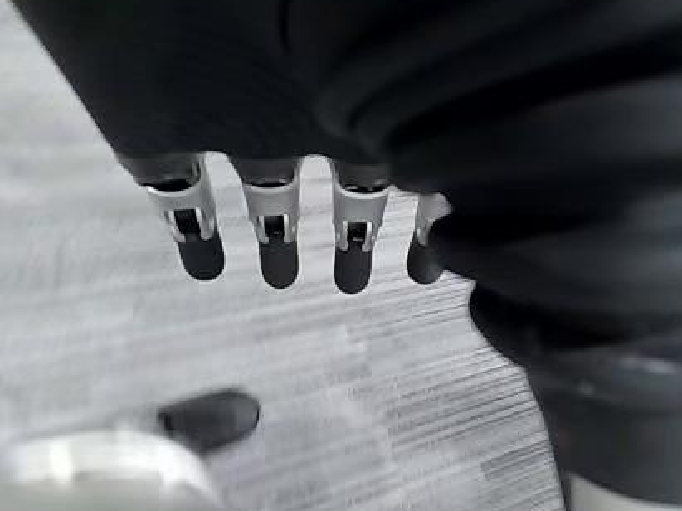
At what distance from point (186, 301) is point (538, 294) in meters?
0.59

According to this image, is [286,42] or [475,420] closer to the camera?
[286,42]

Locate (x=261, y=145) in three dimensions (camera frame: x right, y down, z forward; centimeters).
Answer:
(-1.5, -2.0, 10.0)

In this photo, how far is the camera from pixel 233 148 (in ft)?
0.34

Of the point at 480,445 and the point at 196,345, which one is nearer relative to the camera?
the point at 196,345

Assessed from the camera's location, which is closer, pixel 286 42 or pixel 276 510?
pixel 286 42

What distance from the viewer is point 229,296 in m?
0.64

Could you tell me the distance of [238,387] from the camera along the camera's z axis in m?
0.61

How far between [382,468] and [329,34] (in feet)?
2.14

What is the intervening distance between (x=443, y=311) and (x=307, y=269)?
8.16 inches

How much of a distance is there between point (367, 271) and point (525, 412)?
0.63m

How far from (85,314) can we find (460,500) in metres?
0.53

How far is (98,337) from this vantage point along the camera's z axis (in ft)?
1.89

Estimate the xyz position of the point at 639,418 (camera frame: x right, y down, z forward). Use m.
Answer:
(0.037, 0.020, 0.061)

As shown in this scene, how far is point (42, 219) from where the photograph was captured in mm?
597

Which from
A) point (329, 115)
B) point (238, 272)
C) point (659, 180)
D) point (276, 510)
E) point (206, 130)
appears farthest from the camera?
point (238, 272)

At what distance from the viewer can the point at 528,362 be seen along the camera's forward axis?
0.07m

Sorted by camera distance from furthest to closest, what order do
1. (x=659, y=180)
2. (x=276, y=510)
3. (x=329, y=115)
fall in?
(x=276, y=510) → (x=329, y=115) → (x=659, y=180)

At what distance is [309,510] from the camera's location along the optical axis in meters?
0.59

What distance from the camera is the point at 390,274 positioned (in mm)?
720

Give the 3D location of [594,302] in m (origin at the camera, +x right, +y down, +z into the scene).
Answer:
(0.029, 0.006, 0.059)

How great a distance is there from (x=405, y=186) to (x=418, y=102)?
1.8 centimetres

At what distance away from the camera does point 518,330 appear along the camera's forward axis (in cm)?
7.3
